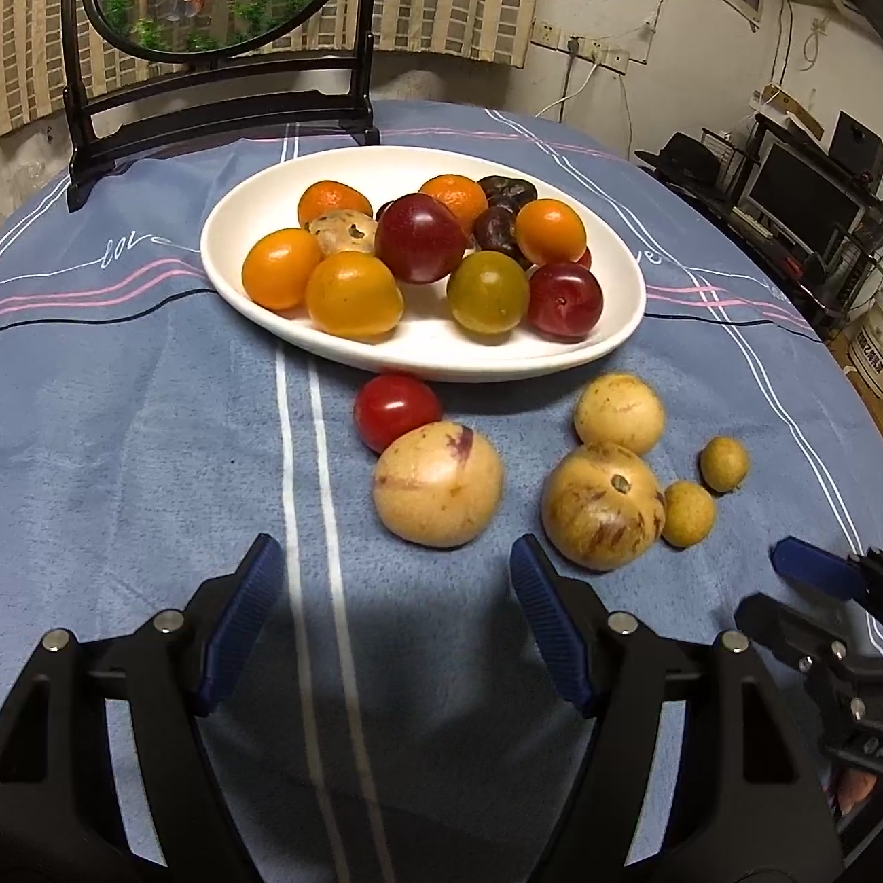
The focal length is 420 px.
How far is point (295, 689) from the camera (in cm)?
10.5
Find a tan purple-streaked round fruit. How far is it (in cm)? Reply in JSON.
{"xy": [439, 484], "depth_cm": 11.8}
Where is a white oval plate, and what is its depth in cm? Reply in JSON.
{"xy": [259, 204], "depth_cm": 23.3}
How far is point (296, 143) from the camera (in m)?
0.394
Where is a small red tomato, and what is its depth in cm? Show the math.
Location: (396, 411)
Edges: (355, 427), (429, 386)
Size in pixels = sqrt((429 - 355)^2 + (427 - 386)^2) = 85 px
Actual size ≈ 3.0 cm
Distance = focal length * actual size / size in pixels = 420 * 3.0 / 85 = 14.8 cm
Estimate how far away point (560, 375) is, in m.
0.192
